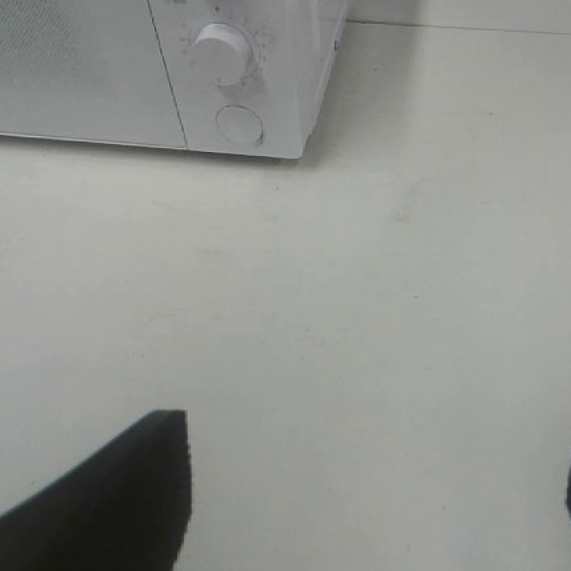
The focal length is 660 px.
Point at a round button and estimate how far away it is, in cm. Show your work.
Location: (238, 123)
Edge pixels: (217, 124), (262, 124)
Span in the image = 262 − 217 = 45 px
Actual span ≈ 3.5 cm
Depth = focal length × actual span ÷ span in the image = 660 × 3.5 ÷ 45 = 51.3 cm
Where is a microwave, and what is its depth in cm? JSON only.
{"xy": [197, 73], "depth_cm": 47.3}
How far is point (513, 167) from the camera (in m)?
0.539
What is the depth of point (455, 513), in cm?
35.3
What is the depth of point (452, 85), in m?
0.615
